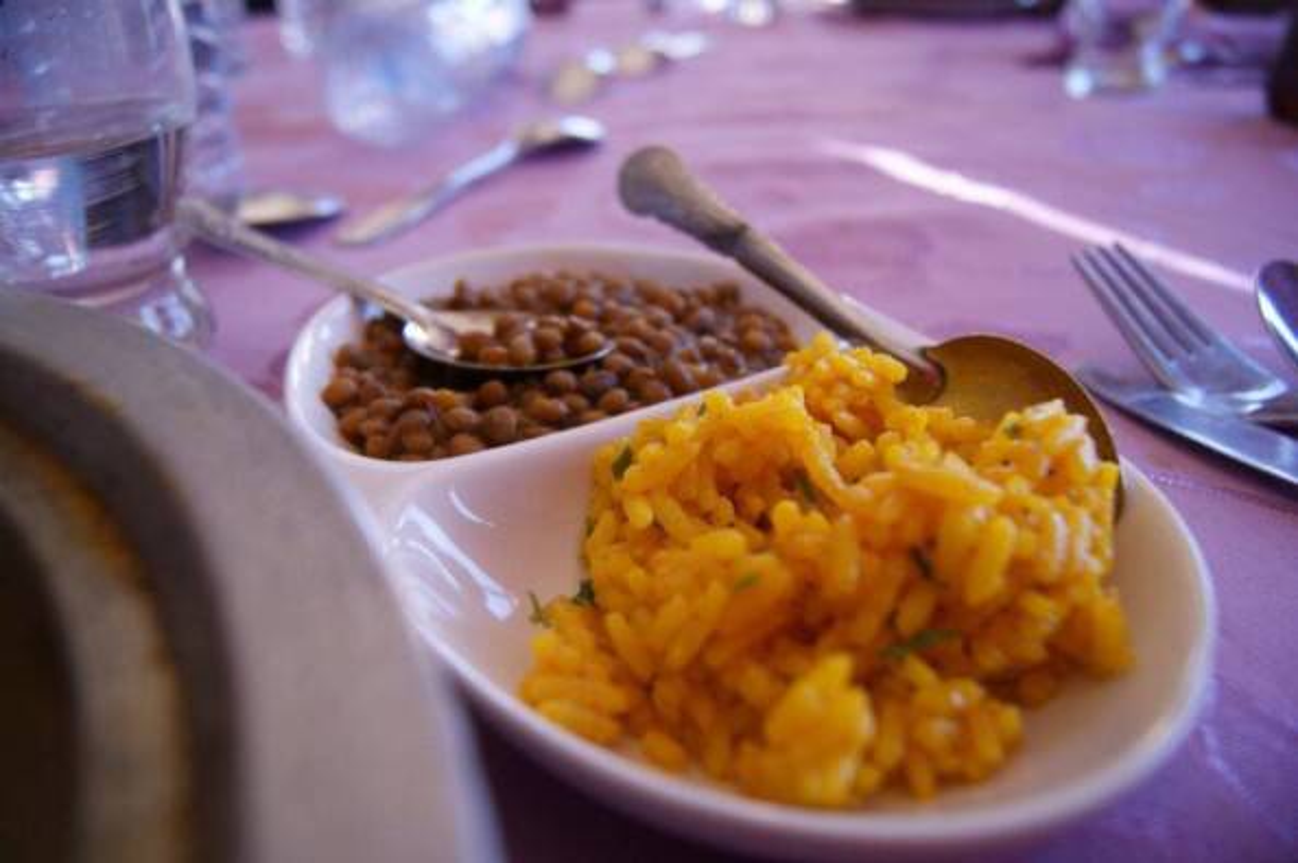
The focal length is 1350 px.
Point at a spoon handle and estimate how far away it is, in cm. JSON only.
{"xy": [748, 247], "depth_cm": 36.3}
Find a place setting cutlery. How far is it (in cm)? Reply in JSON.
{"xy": [473, 175], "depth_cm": 49.1}
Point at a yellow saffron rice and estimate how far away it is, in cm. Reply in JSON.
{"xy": [835, 586], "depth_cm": 24.5}
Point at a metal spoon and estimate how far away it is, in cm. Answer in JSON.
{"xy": [929, 365], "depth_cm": 32.1}
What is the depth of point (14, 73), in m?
0.333
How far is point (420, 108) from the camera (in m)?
0.557
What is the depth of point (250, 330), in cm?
38.8
